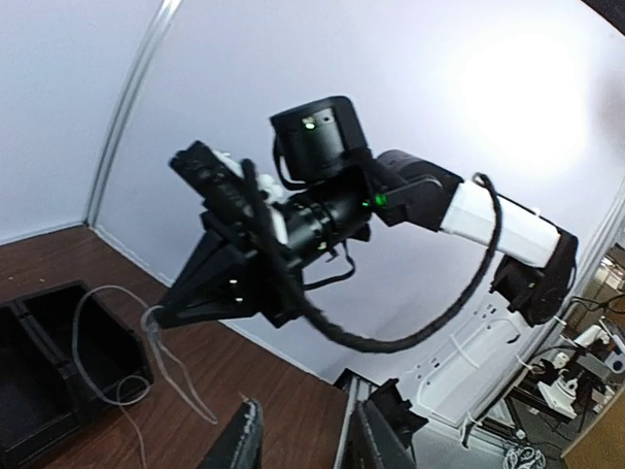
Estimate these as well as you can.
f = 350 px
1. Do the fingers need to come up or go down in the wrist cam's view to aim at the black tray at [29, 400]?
down
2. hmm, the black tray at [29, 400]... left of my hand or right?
left
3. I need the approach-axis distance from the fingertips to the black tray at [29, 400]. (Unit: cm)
~12.1 centimeters
